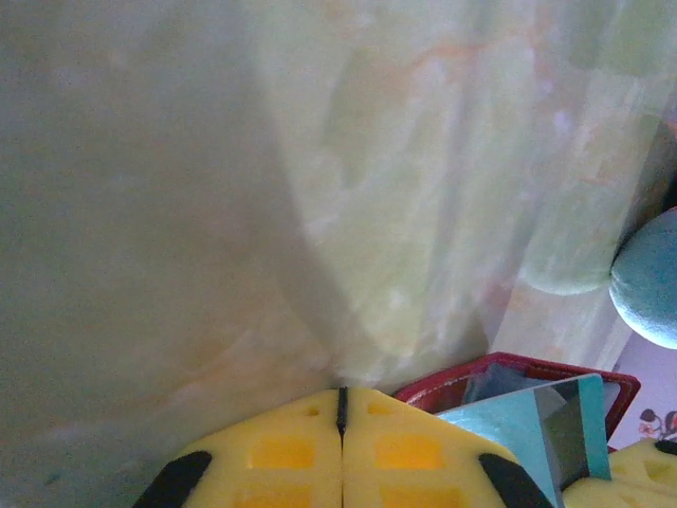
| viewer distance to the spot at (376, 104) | 6.6cm |
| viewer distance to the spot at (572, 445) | 13.8cm |
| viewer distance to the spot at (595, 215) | 18.6cm |
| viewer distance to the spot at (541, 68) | 9.8cm |
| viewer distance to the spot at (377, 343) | 9.7cm |
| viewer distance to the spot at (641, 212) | 26.1cm |
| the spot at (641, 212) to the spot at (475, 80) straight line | 24.4cm |
